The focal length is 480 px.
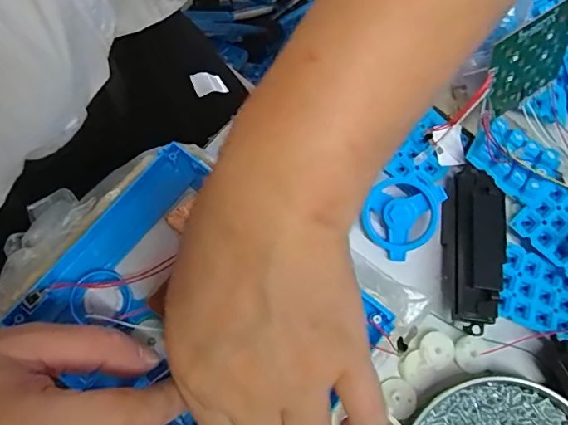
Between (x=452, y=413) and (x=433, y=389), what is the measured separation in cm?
1.6

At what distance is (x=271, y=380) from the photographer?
0.189 metres

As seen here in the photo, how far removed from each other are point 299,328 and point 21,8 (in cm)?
17.0

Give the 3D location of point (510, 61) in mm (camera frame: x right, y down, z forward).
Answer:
(136, -91, 290)

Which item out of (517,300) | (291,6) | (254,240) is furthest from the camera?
(291,6)

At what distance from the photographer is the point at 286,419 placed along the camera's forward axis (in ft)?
0.645

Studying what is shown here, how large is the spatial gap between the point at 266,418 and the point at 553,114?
287mm

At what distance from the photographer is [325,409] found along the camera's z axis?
0.656ft

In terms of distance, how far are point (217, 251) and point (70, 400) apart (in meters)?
0.077

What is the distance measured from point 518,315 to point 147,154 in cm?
25.8

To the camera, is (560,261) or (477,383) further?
(560,261)

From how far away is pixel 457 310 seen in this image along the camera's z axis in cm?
29.5

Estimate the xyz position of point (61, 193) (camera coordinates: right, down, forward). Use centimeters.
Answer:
(-13.6, -1.1, 29.6)

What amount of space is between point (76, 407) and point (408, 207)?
0.715 ft

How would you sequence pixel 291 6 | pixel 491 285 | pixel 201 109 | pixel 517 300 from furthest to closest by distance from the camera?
pixel 291 6 > pixel 201 109 > pixel 517 300 > pixel 491 285

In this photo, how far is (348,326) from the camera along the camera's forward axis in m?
0.194

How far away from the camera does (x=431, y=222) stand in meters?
0.317

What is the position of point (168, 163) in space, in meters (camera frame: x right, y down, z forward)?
(-0.069, -0.029, 0.290)

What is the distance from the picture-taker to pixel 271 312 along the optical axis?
0.600ft

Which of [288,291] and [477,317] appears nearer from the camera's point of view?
[288,291]

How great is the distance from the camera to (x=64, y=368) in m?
0.206

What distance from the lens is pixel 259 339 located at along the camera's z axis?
7.24 inches
